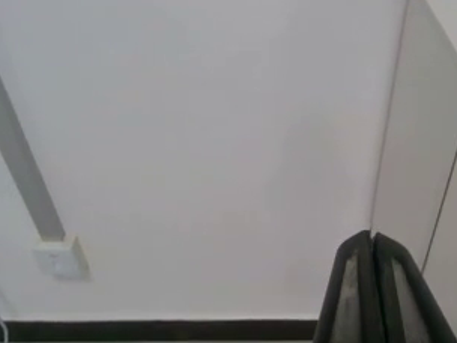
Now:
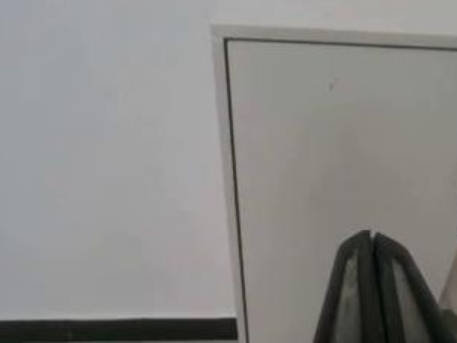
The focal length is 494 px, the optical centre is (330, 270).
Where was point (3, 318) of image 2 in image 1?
[125, 318]
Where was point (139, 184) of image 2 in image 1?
[278, 195]
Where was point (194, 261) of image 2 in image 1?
[313, 266]
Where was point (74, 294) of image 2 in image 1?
[195, 296]
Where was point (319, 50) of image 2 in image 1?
out of view
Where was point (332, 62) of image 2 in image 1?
out of view
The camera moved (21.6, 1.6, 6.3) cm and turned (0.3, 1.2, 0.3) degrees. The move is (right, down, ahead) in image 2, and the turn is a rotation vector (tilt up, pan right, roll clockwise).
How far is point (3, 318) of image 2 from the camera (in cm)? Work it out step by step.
In image 1: (125, 318)
Lens distortion: small
Without the rotation = (125, 318) rotated by (-0.3, -1.2, -0.3) degrees = (113, 322)
Disparity in x = 113 - 3 = 110 px
Pixels from centre = 113 - 330 = -217 px
Depth = (focal length × move right - pixels from centre × move ahead) / disparity = (494 × 21.6 - (-217) × 6.3) / 110 = (10670.4 - (-1367.1)) / 110 = 12037.5 / 110 = 109.4 cm
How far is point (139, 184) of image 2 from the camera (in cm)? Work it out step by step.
In image 1: (278, 195)
Lens distortion: small
Without the rotation = (278, 195) rotated by (-0.3, -1.2, -0.3) degrees = (267, 198)
Disparity in x = 267 - 139 = 128 px
Pixels from centre = 267 - 330 = -63 px
Depth = (focal length × move right - pixels from centre × move ahead) / disparity = (494 × 21.6 - (-63) × 6.3) / 128 = (10670.4 - (-396.9)) / 128 = 11067.3 / 128 = 86.5 cm
